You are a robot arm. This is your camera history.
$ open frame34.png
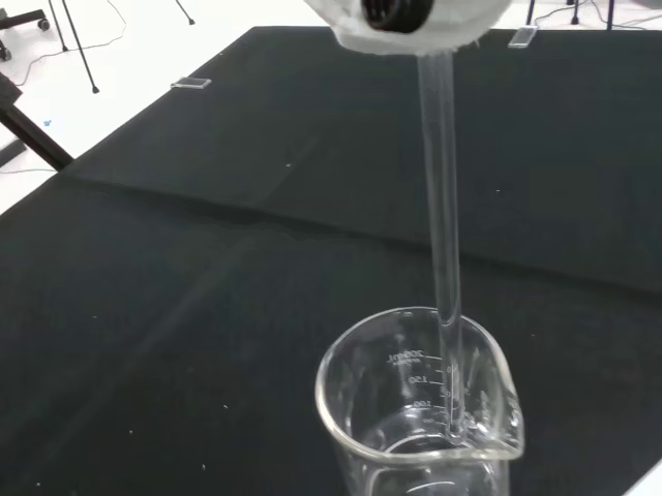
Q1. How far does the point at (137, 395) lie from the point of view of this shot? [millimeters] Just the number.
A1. 367

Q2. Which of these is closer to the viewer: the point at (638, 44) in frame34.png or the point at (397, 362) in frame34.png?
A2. point at (397, 362) in frame34.png

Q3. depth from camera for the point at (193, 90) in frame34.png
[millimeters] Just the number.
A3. 684

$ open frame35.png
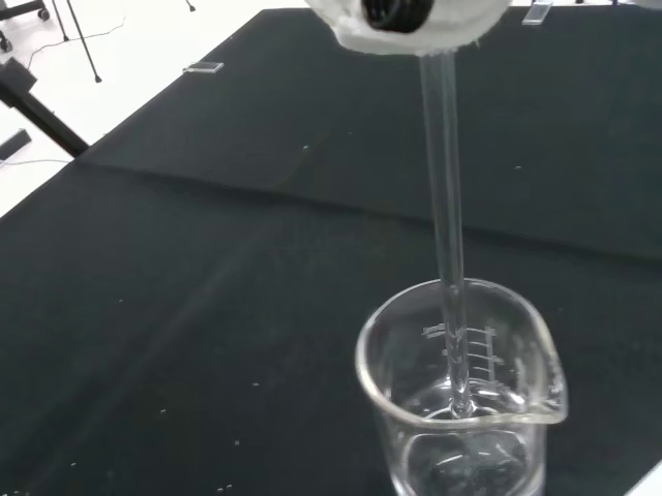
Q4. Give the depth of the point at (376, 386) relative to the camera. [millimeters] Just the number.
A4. 222

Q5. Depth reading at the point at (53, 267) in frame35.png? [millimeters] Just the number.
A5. 476

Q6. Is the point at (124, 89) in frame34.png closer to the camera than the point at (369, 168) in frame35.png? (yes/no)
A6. no

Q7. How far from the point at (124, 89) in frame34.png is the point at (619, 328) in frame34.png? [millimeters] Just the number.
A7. 2625

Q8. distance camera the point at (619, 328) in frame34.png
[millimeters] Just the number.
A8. 338

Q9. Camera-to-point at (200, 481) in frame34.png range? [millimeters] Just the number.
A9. 316

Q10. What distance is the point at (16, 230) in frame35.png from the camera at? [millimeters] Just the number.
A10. 526

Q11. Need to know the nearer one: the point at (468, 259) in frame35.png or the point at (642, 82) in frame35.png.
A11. point at (468, 259) in frame35.png

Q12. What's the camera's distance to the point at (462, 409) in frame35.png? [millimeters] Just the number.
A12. 278

